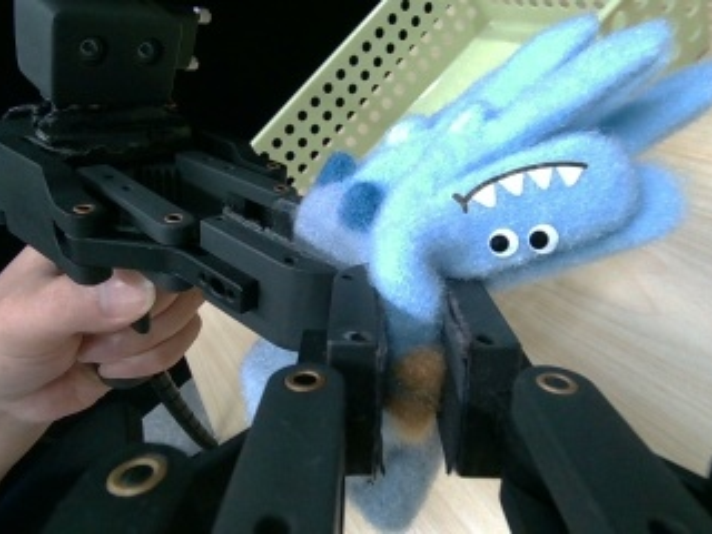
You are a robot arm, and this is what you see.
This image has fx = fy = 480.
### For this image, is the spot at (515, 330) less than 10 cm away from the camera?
no

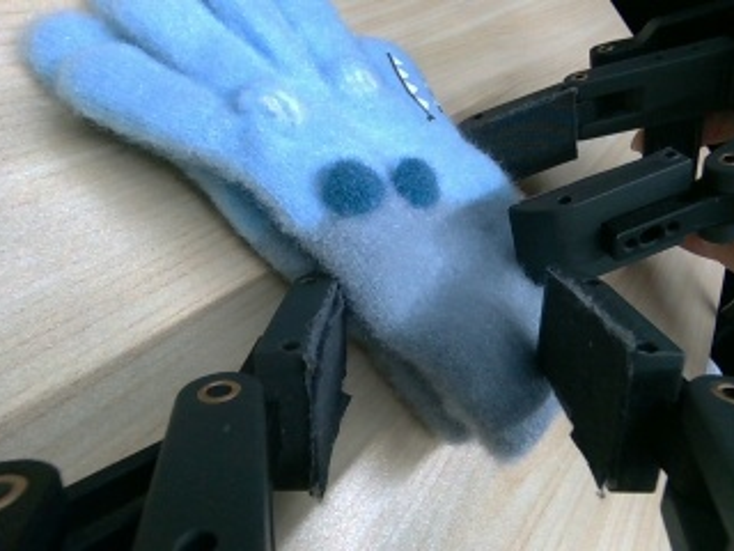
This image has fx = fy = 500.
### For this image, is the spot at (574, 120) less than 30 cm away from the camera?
yes

